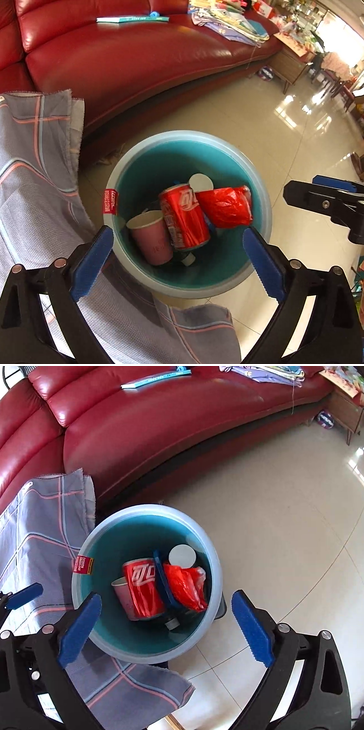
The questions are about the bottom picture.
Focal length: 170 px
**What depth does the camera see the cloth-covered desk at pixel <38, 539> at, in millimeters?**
about 243 mm

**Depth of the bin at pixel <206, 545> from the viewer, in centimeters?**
about 22 cm

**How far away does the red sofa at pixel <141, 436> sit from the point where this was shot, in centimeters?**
about 37 cm

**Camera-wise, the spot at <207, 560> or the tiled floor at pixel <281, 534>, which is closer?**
the spot at <207, 560>

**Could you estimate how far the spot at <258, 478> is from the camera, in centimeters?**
about 71 cm

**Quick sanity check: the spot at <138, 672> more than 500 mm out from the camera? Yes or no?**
no

